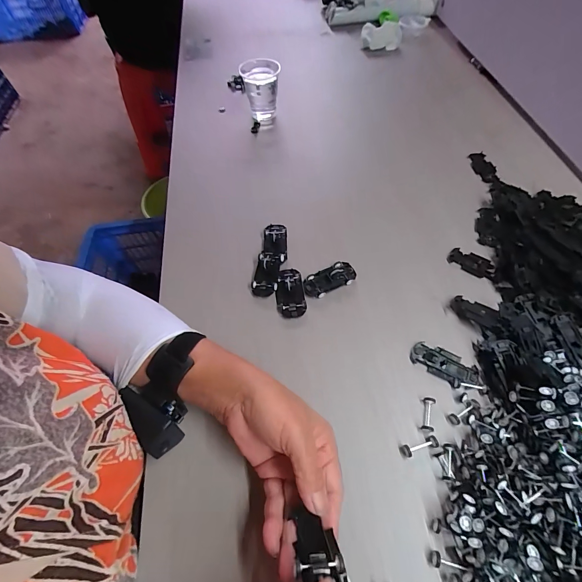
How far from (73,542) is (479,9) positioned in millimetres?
1101

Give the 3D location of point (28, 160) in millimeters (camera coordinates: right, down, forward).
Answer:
(-1321, -657, 1619)

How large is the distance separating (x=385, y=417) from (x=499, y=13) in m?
0.961

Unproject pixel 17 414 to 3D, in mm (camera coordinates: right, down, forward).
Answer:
(-168, 76, 197)

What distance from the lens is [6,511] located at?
17.1cm

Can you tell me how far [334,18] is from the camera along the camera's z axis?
27.98 inches

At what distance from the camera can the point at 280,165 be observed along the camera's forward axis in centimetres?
55.6

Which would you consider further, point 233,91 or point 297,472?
point 233,91

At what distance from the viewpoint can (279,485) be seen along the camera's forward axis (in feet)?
0.835

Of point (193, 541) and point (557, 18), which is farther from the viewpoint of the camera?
point (557, 18)

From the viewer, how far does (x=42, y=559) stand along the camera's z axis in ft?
0.573

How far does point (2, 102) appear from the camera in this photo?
1821mm

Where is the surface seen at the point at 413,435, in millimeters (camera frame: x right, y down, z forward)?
(115, 135, 300)

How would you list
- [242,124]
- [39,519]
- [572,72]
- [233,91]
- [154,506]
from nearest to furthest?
[39,519], [154,506], [242,124], [233,91], [572,72]

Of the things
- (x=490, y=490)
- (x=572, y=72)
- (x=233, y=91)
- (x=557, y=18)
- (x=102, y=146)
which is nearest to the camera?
(x=490, y=490)

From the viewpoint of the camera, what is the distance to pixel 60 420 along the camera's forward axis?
0.214m

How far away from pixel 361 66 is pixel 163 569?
2.803ft

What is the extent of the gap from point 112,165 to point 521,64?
1.625m

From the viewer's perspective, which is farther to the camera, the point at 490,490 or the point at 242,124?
the point at 242,124

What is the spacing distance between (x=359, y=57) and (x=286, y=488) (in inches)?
32.07

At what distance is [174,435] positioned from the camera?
281 millimetres

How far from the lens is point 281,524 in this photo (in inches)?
9.28

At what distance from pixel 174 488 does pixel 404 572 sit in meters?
0.201
